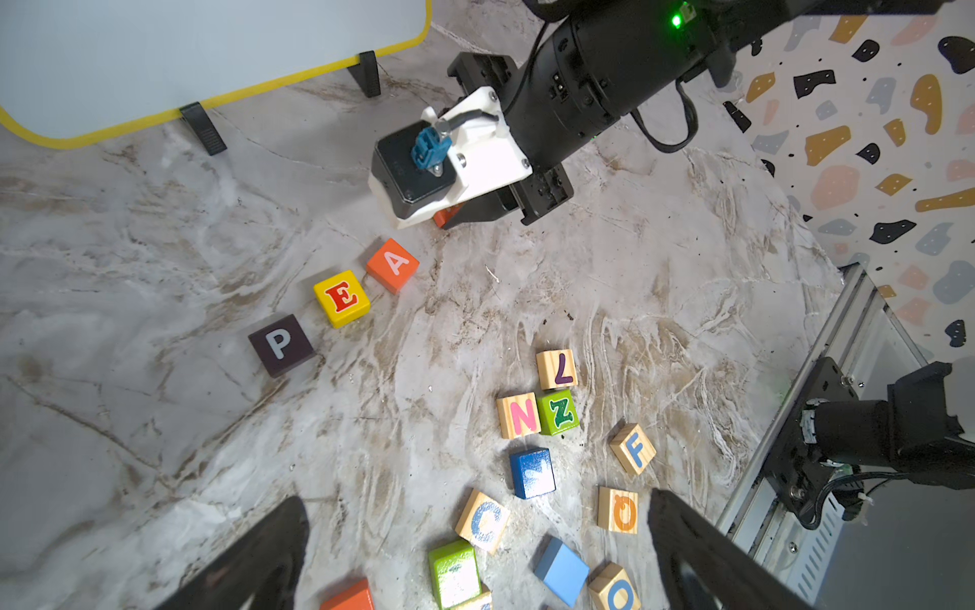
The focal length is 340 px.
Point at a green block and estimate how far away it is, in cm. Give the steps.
Position in the image: (455, 577)
Edges: (431, 578), (477, 569)
Span in the image = sqrt((477 - 431)^2 + (578 - 569)^2) = 47 px
Real span: about 3.1 cm
Distance = focal length * real span / span in the image = 340 * 3.1 / 47 = 22.4 cm
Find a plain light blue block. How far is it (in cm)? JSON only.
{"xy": [563, 570], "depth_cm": 25.4}
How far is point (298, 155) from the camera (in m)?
0.277
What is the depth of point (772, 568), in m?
0.339
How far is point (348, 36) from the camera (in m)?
0.278
